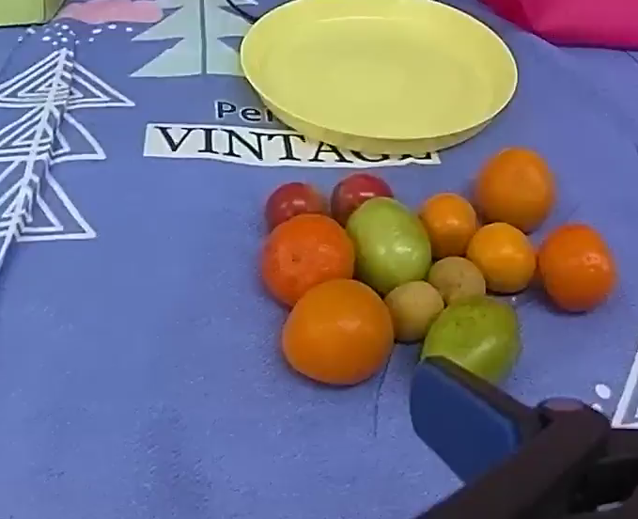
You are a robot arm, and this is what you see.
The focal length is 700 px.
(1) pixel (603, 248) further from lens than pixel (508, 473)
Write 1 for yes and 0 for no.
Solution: 1
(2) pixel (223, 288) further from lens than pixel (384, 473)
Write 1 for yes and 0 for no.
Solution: 1
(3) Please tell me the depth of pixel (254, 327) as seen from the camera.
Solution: Pixel (254, 327) lies at roughly 12.0 inches from the camera.
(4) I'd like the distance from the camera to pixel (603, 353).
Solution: From the viewpoint of this photo, pixel (603, 353) is 11.8 inches away.
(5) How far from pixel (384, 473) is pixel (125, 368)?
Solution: The distance from pixel (125, 368) to pixel (384, 473) is 4.5 inches.
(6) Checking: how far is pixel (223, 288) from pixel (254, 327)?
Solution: As the crow flies, pixel (223, 288) to pixel (254, 327) is 1.1 inches.
